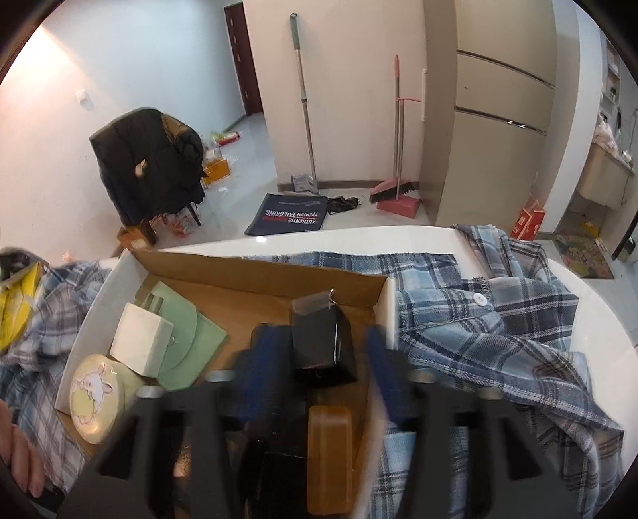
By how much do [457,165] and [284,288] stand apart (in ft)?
3.50

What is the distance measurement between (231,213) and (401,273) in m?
1.58

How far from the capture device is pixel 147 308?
179 millimetres

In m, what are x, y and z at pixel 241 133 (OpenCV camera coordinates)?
(-1.033, -1.794, 2.847)

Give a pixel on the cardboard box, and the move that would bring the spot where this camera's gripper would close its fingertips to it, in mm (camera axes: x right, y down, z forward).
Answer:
[259, 276], offset (-42, -30, 41)

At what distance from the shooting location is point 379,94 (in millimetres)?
1072

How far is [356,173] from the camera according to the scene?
1.48m

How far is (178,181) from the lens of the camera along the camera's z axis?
1116 mm

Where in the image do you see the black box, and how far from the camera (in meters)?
(323, 343), 0.101 meters

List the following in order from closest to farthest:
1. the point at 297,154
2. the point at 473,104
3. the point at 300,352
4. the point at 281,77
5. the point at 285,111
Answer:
the point at 300,352 < the point at 473,104 < the point at 281,77 < the point at 285,111 < the point at 297,154

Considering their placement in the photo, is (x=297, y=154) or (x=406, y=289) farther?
(x=297, y=154)

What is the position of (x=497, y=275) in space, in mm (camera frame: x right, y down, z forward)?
(155, 7, 171)

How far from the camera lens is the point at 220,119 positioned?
2.80 meters

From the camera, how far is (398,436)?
0.12 meters

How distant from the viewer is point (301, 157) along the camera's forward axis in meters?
1.44

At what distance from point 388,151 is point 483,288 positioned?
55.31 inches

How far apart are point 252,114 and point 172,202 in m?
3.24

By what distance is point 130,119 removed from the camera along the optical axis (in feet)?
2.67
